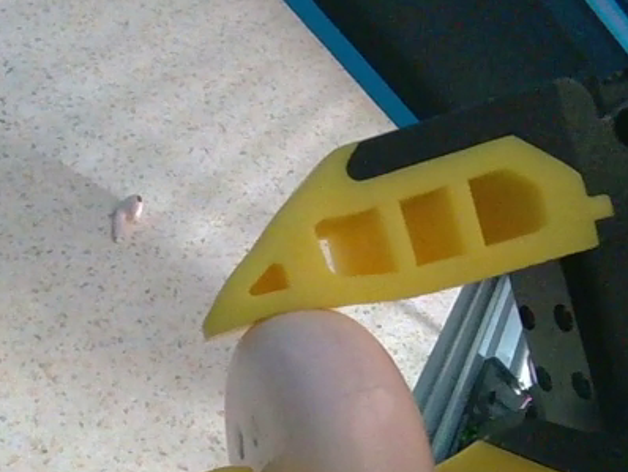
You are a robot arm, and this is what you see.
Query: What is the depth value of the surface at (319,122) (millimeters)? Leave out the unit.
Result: 574
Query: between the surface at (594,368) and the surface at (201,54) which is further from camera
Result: surface at (201,54)
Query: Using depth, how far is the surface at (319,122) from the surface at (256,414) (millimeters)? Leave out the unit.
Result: 503
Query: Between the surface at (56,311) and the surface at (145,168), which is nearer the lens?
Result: surface at (56,311)
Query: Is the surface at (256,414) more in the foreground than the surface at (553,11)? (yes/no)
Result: yes
